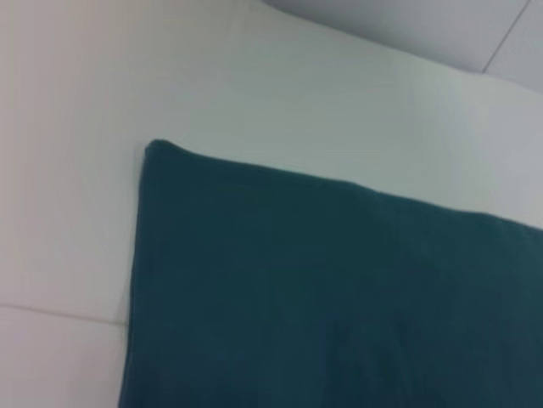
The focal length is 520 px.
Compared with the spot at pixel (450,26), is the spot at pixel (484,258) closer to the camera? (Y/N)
Y
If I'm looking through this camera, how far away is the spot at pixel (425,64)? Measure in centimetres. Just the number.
78
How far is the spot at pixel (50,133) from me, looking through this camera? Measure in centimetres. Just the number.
39
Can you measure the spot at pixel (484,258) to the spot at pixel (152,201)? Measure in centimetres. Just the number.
29
